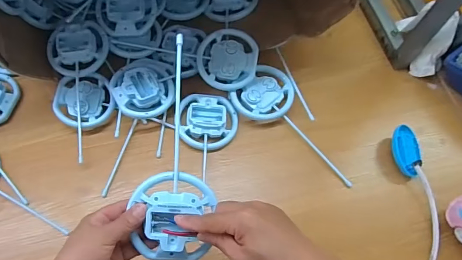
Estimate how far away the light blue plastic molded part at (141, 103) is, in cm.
60.8
